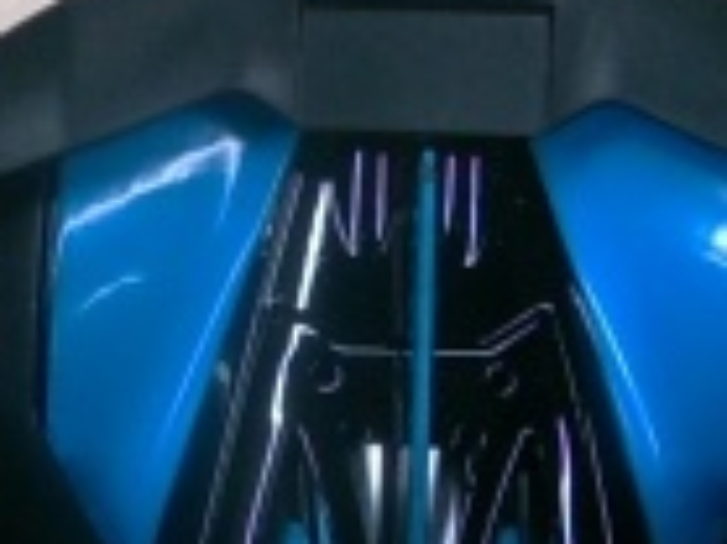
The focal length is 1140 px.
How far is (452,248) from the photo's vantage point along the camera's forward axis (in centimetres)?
7.8

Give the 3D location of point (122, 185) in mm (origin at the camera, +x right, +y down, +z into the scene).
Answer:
(-17, -6, 77)

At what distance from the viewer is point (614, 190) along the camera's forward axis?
7.8cm

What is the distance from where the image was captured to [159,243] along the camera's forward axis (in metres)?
0.077

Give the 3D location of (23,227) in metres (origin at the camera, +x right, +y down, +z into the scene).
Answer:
(-0.024, -0.003, 0.078)

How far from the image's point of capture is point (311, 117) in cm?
7.7

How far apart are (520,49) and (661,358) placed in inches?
0.90

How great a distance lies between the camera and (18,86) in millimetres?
78

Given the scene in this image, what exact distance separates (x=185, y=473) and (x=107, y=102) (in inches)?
1.02

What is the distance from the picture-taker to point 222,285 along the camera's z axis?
0.077 m

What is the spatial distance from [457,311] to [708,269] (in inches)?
0.67

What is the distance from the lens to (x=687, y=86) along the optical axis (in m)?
0.078

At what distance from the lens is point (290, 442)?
78 mm

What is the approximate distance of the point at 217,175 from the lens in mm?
77

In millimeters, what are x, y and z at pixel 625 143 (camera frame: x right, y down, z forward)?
(17, -9, 78)

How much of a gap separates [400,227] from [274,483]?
2.0 centimetres
